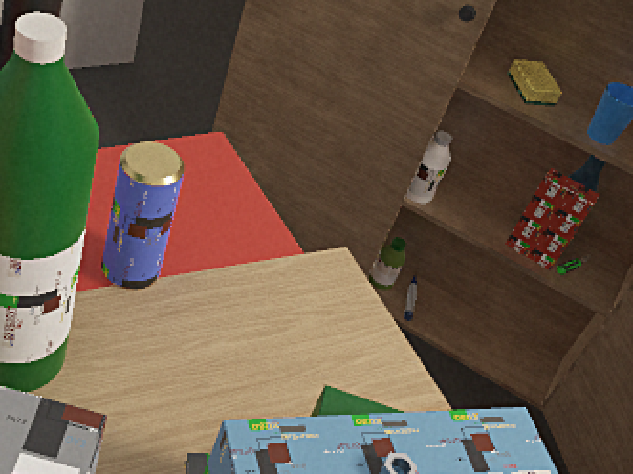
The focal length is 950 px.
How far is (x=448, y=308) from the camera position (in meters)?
2.13

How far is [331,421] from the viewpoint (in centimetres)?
54.0

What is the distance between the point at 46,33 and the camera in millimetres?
542

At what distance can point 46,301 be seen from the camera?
66.0cm

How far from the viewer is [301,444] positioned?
523mm
